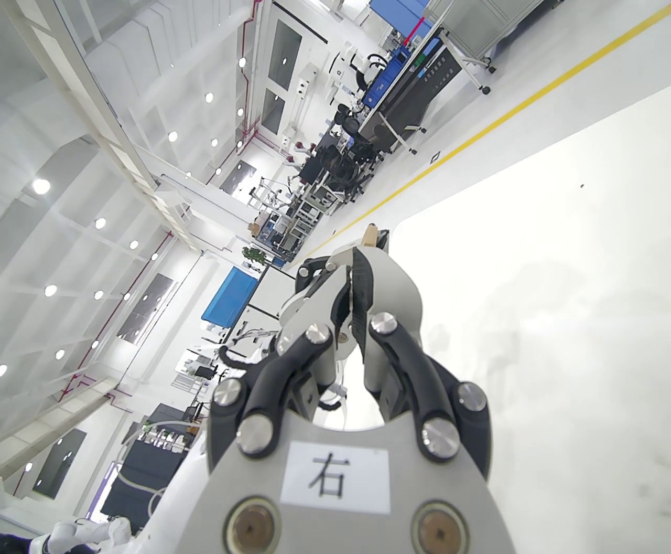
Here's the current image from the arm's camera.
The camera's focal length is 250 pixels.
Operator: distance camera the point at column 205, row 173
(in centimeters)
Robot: 574.1
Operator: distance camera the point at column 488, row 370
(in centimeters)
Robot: 27.4
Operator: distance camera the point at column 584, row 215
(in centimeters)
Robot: 25.8
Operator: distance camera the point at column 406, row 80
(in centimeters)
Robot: 247.7
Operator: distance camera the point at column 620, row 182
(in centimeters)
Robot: 23.8
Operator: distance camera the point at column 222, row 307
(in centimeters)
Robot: 195.2
